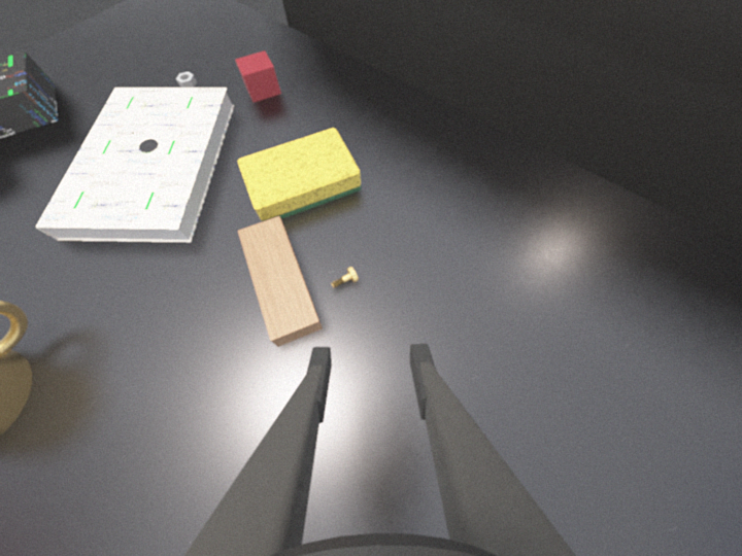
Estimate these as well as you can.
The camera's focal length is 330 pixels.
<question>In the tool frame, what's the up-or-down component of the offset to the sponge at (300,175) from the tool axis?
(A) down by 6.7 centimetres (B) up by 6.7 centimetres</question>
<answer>(B)</answer>
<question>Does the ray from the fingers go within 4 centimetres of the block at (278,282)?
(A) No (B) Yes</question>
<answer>(A)</answer>
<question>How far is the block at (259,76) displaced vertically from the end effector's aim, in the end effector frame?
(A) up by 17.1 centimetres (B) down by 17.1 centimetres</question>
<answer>(A)</answer>
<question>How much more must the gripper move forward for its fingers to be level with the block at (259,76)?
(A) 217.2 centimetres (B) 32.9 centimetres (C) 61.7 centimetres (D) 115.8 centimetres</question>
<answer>(B)</answer>
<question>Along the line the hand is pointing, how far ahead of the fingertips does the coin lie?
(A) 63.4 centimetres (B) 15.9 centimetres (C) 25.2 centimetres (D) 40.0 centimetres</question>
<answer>(C)</answer>
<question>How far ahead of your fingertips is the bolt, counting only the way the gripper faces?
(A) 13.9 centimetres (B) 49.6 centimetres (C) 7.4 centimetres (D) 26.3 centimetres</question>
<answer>(A)</answer>
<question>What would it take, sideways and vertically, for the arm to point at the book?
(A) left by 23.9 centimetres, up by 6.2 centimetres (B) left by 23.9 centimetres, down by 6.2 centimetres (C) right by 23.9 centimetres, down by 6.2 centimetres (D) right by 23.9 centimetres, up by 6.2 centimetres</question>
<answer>(A)</answer>
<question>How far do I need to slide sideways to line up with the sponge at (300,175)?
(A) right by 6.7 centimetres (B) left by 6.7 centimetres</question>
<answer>(B)</answer>
